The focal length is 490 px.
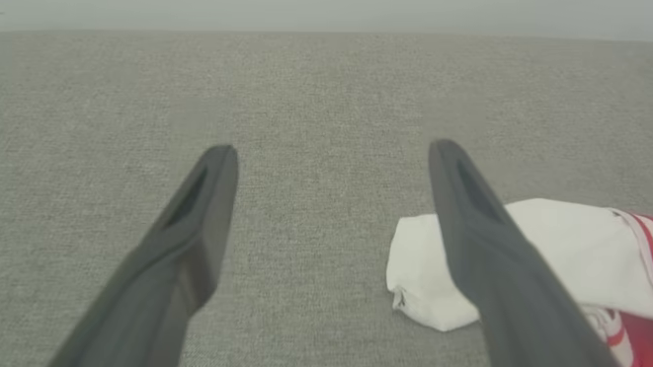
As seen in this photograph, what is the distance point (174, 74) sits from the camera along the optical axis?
0.37 metres

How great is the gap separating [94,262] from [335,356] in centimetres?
12.4

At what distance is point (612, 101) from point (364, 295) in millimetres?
263

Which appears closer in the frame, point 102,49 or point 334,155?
point 334,155

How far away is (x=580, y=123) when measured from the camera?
1.074ft

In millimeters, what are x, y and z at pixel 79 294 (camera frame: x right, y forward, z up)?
(-112, 231, -50)

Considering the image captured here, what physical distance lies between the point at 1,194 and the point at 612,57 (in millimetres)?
481

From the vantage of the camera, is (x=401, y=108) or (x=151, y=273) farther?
(x=401, y=108)

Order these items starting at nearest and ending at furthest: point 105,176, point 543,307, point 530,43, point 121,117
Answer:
point 543,307
point 105,176
point 121,117
point 530,43

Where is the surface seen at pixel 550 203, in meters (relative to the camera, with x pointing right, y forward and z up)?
(0.110, 0.235, -0.010)

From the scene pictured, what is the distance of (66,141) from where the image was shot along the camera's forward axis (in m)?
0.30

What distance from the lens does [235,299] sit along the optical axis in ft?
0.75

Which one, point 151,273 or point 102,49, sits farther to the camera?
point 102,49

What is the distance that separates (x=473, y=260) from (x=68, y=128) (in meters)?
0.30

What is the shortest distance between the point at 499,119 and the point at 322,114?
0.12 metres

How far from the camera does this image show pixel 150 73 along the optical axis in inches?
14.59

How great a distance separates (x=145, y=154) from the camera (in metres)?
0.29

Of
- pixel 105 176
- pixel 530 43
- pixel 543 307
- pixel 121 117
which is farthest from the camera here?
pixel 530 43

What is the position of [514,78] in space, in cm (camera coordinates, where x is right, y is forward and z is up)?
(15.2, 37.7, 8.5)

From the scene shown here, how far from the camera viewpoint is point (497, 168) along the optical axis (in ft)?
0.96

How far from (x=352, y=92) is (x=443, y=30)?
1.073ft

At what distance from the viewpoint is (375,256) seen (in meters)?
0.25

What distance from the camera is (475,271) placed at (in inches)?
3.12
